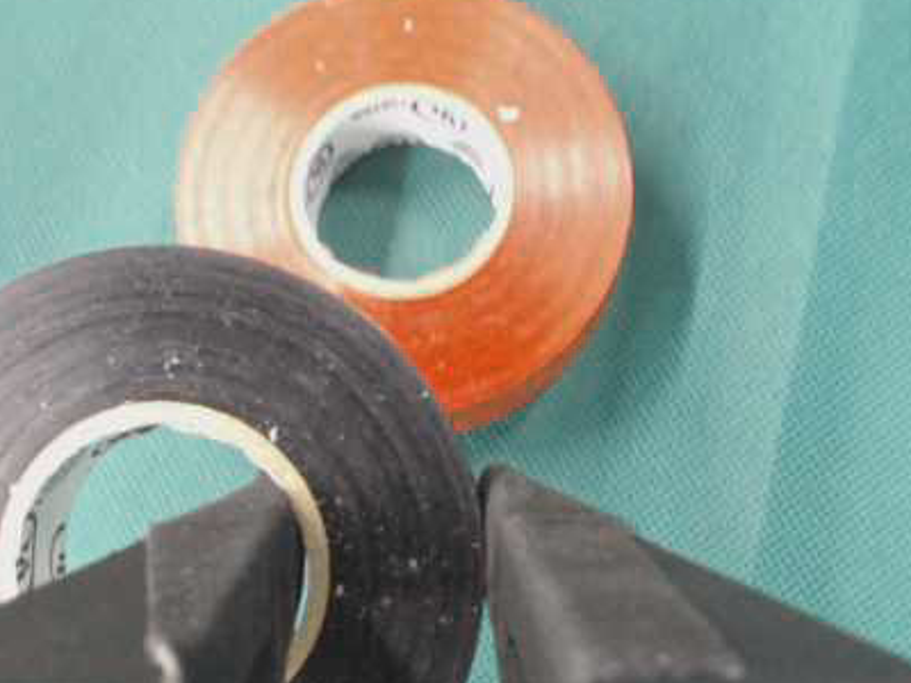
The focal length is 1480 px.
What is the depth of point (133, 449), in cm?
25.1
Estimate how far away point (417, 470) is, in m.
0.157
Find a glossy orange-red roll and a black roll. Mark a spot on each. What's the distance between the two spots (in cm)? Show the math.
Glossy orange-red roll: pixel (445, 64), depth ≈ 24.1 cm
Black roll: pixel (89, 335), depth ≈ 15.6 cm
Gap in the image plane ≈ 6.5 cm
Depth gap = 24.1 - 15.6 = 8.5 cm
Distance = √(gap in the image plane² + depth gap²) = √(6.5² + 8.5²) = 10.7 cm
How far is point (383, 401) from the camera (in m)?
0.156
